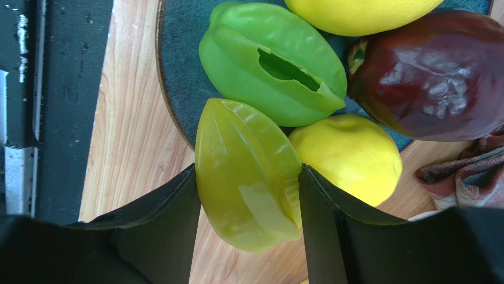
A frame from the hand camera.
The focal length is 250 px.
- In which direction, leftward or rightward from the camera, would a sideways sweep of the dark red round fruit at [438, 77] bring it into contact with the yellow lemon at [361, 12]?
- leftward
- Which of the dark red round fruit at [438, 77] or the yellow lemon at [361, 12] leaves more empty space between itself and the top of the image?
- the dark red round fruit
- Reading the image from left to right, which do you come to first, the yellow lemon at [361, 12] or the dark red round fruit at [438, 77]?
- the yellow lemon
